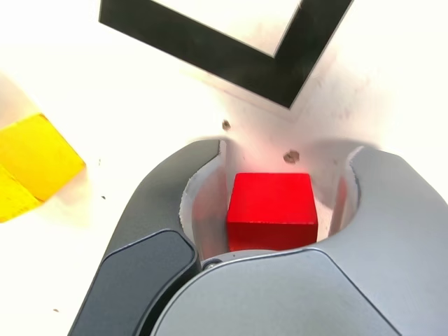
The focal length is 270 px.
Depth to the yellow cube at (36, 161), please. about 14.3 cm
